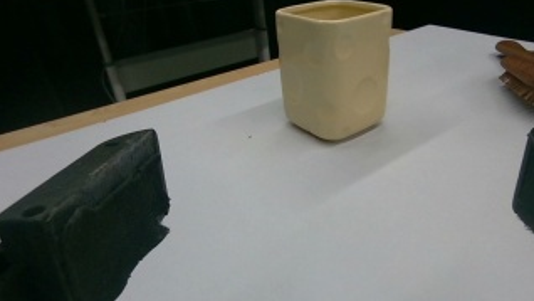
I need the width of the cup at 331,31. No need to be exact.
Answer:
10cm
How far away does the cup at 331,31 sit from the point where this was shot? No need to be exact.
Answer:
28cm
